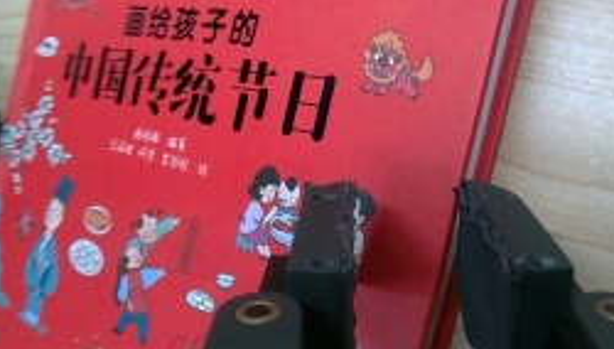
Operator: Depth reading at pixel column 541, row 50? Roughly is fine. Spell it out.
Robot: one hundred fourteen millimetres
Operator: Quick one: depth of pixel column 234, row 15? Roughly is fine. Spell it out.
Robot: one hundred fifty-three millimetres
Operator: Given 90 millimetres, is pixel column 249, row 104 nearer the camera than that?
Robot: no
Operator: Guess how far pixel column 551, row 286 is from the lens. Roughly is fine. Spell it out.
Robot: sixty-six millimetres
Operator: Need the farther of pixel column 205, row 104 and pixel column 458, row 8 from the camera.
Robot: pixel column 205, row 104
